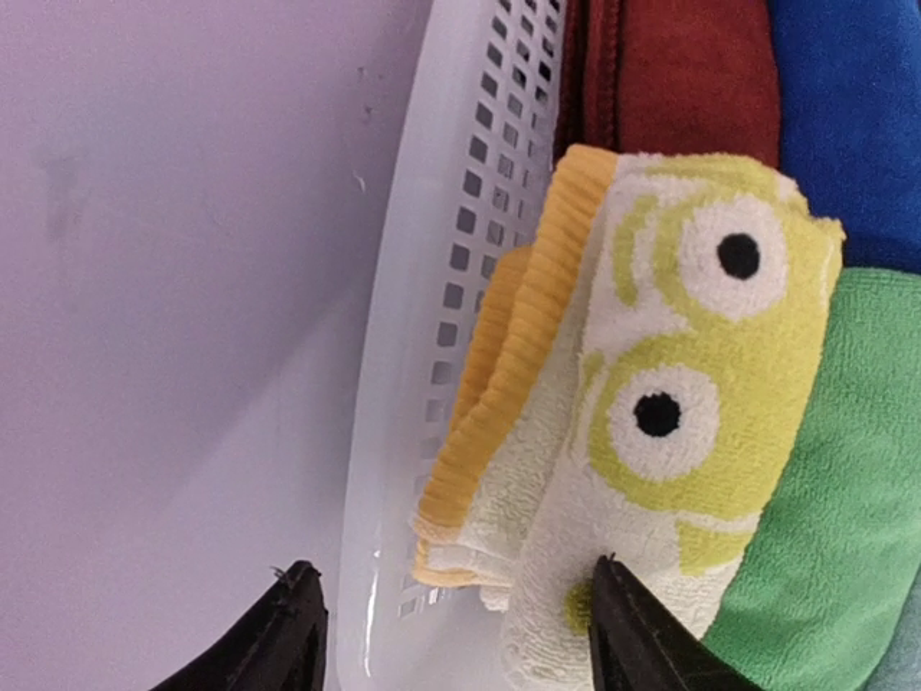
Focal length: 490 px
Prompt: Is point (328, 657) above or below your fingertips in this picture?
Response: below

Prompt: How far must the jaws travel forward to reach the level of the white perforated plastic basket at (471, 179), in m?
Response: 0.073

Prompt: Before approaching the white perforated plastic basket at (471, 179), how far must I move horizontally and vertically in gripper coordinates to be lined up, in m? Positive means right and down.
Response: [0.004, -0.071]

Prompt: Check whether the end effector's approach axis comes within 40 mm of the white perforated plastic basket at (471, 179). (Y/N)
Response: N

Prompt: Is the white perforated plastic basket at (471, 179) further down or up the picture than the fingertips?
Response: up

